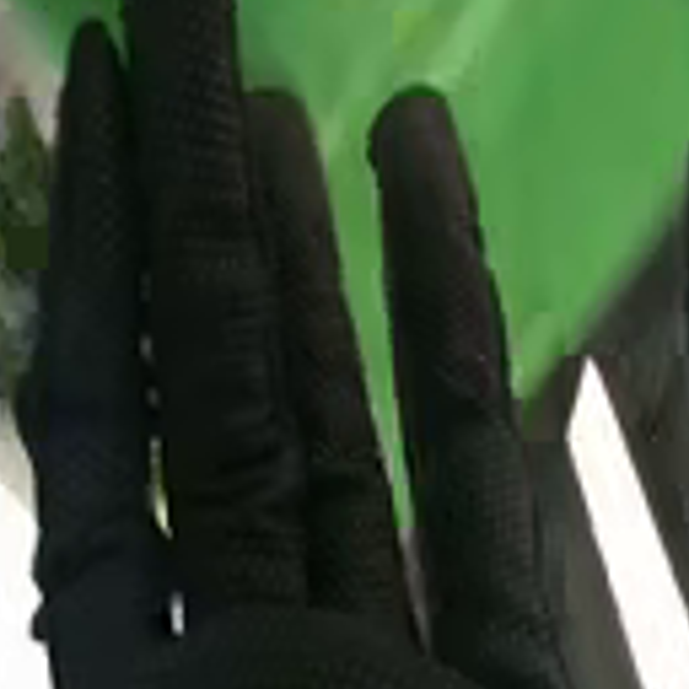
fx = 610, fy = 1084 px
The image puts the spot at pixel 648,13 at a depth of 1.08 metres.
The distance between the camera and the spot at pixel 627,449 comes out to 2.03 metres.
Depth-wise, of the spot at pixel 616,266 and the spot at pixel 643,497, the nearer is the spot at pixel 616,266.
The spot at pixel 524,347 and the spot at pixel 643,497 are 0.90 metres apart.
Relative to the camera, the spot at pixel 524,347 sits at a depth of 1.27 metres.
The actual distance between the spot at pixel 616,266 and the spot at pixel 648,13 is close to 0.28 metres.
